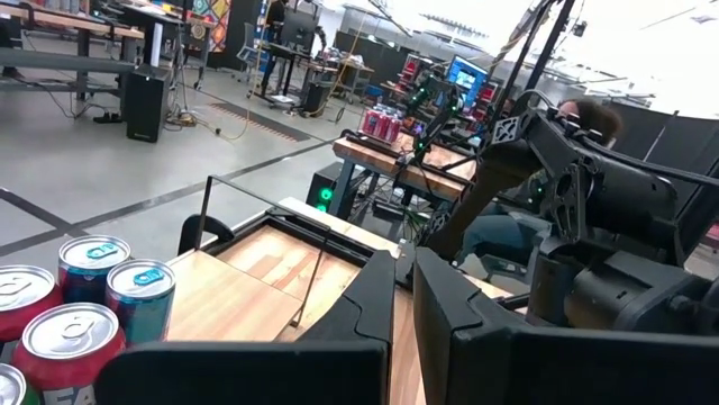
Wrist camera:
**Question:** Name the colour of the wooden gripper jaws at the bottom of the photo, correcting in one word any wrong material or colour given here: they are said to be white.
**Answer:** Black

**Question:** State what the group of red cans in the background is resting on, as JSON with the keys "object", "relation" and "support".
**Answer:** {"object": "red cans", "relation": "on", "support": "wooden-topped table"}

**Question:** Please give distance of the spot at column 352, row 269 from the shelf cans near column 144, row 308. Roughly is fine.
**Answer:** about 0.5 meters

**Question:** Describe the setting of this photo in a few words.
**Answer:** An indoor robotics lab or workshop

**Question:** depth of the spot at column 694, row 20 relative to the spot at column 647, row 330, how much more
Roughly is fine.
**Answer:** about 3.8 meters

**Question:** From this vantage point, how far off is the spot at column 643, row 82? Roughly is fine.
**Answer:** about 4.4 meters

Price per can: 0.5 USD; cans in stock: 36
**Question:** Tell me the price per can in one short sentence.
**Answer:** The price per can is 0.5 USD.

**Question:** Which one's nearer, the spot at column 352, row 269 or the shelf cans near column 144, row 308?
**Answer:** the shelf cans near column 144, row 308

